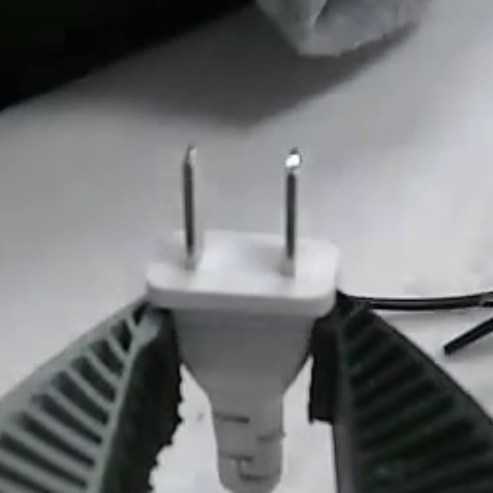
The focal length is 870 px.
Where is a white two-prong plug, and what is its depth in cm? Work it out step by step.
Pixel: (246, 296)
Opposite edges: (147, 286), (309, 336)
Size in the image = √((309 - 147)² + (336 - 286)²) = 170 px
Real size ≈ 2.4 cm
Distance = focal length × real size / size in the image = 870 × 2.4 / 170 = 12.3 cm
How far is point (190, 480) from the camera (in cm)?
24.7
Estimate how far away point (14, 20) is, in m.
0.426
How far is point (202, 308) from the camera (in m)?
0.122
